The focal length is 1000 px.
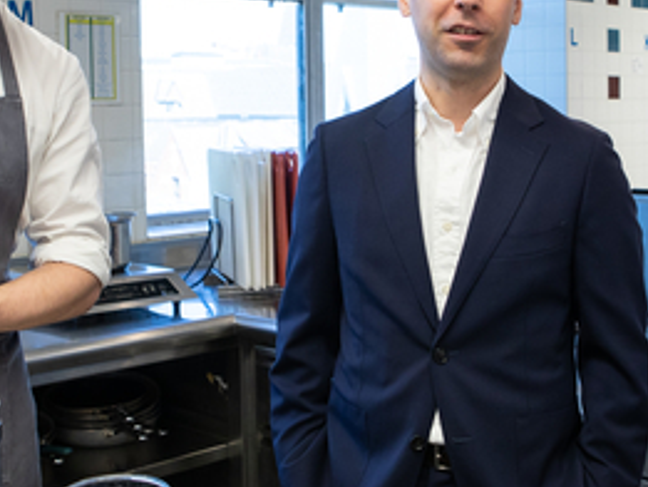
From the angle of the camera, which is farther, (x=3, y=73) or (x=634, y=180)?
(x=634, y=180)

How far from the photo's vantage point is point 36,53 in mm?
1691

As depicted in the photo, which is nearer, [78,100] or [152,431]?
[78,100]

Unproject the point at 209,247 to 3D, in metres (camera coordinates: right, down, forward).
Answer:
(-0.41, 0.01, 3.66)

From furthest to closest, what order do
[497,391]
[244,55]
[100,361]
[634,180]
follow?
[634,180] → [244,55] → [100,361] → [497,391]

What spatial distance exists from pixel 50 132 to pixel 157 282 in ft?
4.52

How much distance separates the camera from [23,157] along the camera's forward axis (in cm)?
162

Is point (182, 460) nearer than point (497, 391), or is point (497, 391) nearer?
point (497, 391)

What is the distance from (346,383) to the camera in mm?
1657

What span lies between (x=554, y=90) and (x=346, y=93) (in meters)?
1.13

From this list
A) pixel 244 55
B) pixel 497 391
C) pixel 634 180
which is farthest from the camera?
pixel 634 180

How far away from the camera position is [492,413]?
5.06ft

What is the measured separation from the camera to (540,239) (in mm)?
1570

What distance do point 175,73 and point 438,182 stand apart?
2.76 meters

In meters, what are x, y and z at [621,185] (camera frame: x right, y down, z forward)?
(0.49, -0.10, 1.63)

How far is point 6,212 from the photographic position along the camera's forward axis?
63.7 inches

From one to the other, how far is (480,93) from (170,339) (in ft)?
4.74

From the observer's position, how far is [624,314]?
62.6 inches

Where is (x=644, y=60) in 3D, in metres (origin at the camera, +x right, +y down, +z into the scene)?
(1.87, -1.06, 5.69)

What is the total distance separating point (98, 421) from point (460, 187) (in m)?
1.58

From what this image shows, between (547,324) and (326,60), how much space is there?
11.2 ft

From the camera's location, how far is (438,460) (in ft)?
5.17

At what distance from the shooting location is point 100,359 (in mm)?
2709
